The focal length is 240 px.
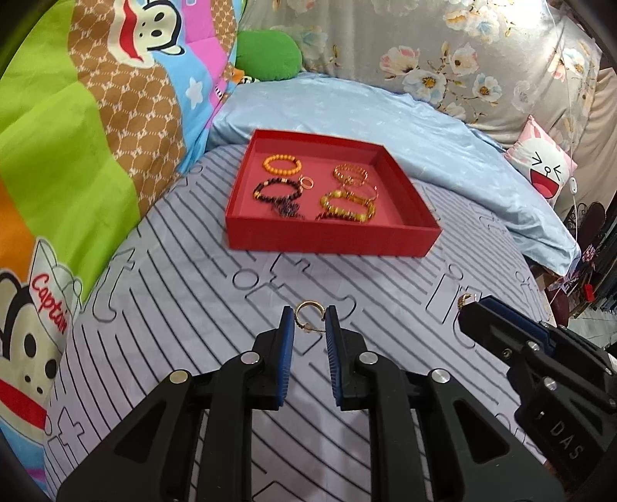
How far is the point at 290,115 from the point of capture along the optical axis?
0.462 meters

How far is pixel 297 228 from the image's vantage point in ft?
0.749

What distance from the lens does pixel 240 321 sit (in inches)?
7.79

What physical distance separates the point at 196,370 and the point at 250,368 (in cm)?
12.8

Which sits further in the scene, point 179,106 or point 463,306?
point 179,106

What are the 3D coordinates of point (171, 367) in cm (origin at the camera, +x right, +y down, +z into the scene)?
(-11.4, 9.7, 15.7)

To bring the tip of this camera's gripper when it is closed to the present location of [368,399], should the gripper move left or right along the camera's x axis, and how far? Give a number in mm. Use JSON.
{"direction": "right", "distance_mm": 20}

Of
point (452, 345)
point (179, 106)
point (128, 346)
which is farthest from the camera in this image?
point (179, 106)

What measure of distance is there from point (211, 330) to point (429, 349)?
0.687ft

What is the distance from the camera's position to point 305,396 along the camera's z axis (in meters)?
0.164

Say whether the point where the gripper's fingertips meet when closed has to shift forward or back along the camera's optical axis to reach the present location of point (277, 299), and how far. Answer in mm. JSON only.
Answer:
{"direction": "forward", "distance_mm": 87}

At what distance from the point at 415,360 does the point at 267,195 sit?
10.74 inches

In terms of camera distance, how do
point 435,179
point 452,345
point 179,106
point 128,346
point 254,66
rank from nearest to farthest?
point 128,346, point 452,345, point 179,106, point 435,179, point 254,66

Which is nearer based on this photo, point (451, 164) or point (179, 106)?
point (179, 106)

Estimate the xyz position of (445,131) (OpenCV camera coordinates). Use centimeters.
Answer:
(53.7, -46.9, 73.2)

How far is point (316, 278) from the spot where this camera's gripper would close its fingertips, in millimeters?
111

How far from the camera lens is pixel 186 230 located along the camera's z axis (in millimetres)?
255

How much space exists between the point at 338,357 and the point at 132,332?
196 millimetres

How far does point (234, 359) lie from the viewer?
0.076 m

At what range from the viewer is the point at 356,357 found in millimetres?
79

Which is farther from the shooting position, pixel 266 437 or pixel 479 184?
pixel 479 184

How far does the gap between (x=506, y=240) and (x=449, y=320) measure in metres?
0.304

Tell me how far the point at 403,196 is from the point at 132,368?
0.397 meters

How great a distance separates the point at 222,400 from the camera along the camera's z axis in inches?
2.25

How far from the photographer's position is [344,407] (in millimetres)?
66

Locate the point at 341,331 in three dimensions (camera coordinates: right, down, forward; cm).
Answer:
(1.4, 3.4, 9.6)

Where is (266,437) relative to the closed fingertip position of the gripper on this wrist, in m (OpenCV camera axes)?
(-0.031, 0.106, 0.006)
